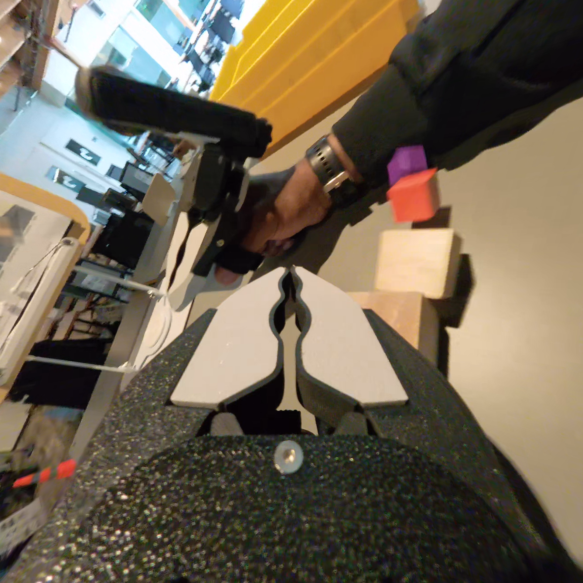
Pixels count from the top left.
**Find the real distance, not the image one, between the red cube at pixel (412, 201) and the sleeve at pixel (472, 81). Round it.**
9 centimeters

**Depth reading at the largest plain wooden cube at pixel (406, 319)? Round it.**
13 centimeters

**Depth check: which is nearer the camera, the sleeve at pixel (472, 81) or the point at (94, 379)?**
The sleeve at pixel (472, 81)

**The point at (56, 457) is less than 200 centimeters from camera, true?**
No

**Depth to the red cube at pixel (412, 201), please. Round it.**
17 centimeters

